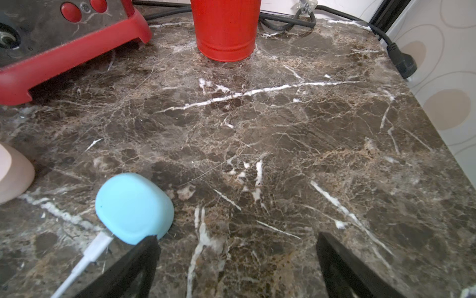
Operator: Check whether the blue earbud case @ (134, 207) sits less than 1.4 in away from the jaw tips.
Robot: No.
